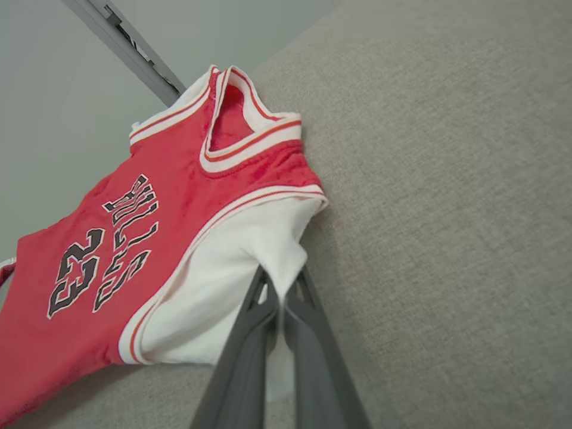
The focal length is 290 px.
Q1. Work out how far the jersey seen at 43,351 is from the camera's viewpoint. Answer in millimeters. Answer in a sentence.
A1. The estimated depth of the jersey seen at 43,351 from the camera is 226 millimeters.

Q2. Say the depth of pixel 484,28. Answer in millimeters. Answer in a sentence.
A2. Seen from the camera, pixel 484,28 lies at a depth of 196 millimeters.

Q3. In terms of distance from the camera, does pixel 524,367 exceed pixel 108,325? Reply YES or NO.
A3. NO

Q4. Determine whether pixel 242,46 is positioned farther from the camera than pixel 445,387. Reply YES or NO.
A4. YES

Q5. Pixel 399,56: more than 160 millimeters from the lens or not? Reply YES or NO.
A5. YES

